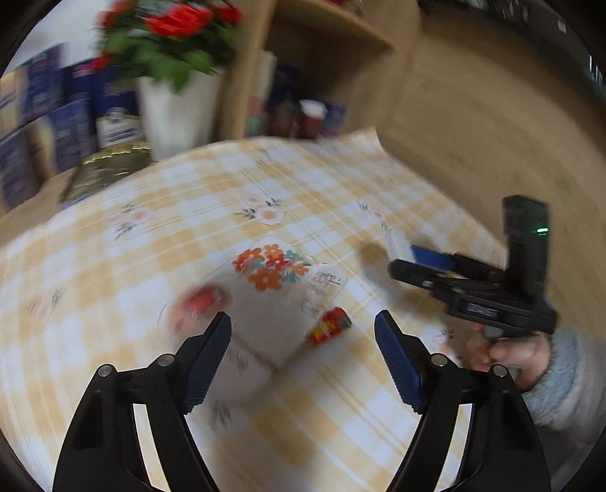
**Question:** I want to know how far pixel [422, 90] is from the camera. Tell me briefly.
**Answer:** Along the camera's viewing axis, pixel [422, 90] is 52.8 cm out.

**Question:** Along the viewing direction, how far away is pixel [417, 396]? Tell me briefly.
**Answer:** The camera is separated from pixel [417, 396] by 6.0 cm.

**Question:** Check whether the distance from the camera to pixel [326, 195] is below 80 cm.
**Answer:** Yes

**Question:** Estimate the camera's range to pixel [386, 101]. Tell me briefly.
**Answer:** The estimated depth of pixel [386, 101] from the camera is 57.8 cm.

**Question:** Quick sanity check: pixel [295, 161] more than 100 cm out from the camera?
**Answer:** No

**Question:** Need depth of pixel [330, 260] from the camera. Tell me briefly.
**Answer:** The camera sees pixel [330, 260] at a depth of 27.0 cm.

